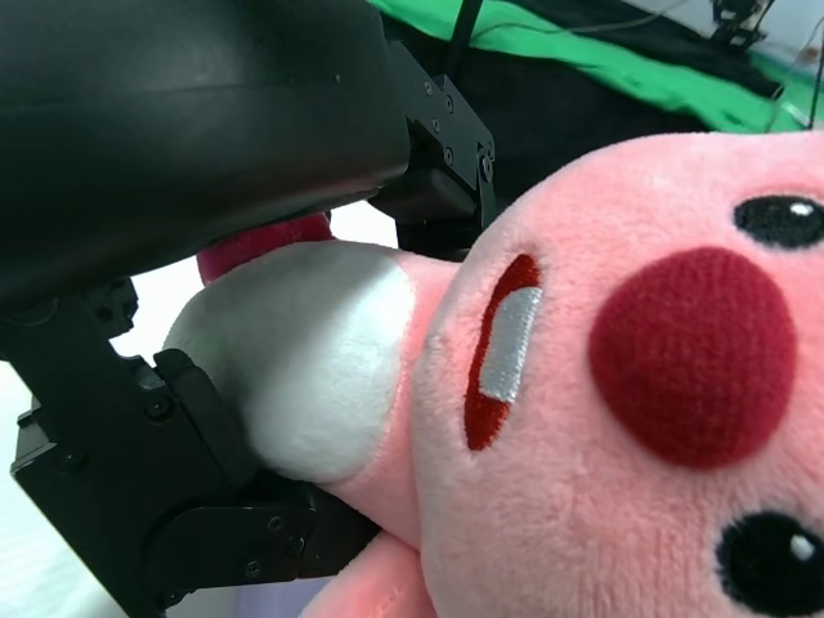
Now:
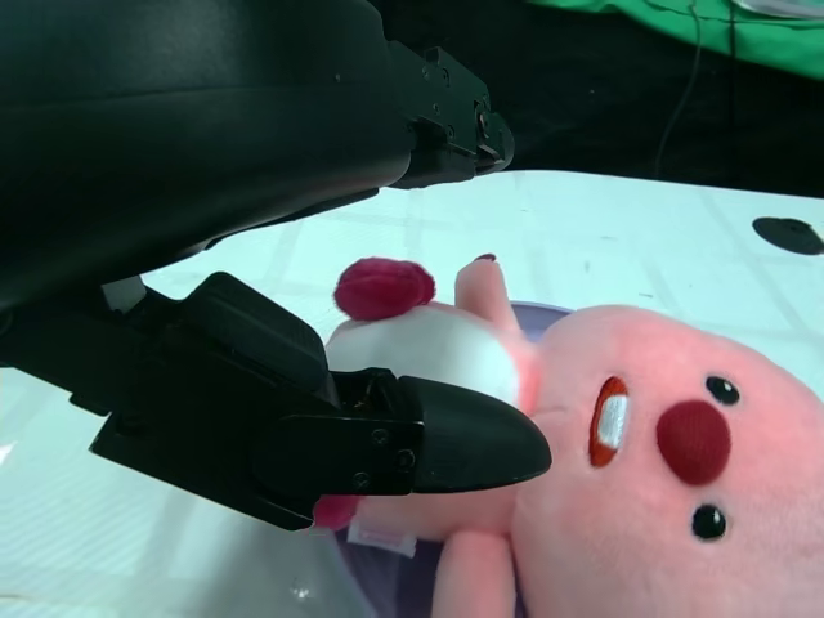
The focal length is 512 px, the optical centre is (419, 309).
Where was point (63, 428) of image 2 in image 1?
[1, 414]
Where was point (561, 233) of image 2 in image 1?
hidden
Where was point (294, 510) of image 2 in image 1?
on the gripper
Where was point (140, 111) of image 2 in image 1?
on the gripper
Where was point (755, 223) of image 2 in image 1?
hidden
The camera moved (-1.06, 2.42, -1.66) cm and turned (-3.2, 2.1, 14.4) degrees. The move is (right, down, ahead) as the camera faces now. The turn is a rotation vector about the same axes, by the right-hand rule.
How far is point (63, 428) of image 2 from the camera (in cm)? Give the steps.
Match in image 1: (1, 414)
Lens distortion: small
With the camera's turn undone = (1, 414) rotated by (3.2, -2.1, -14.4) degrees = (13, 491)
Shift in y = 491 - 428 = 63 px
Pixels from centre = 491 - 309 = 182 px
Depth = (focal length * move down - pixels from centre * move ahead) / shift = (512 * 2.42 - 182 * (-1.66)) / 63 = (1239.04 - (-302.12)) / 63 = 1541.16 / 63 = 24.5 cm
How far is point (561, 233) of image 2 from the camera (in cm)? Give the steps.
Match in image 1: hidden, so can't triangulate
Estimated depth ≈ 41.0 cm
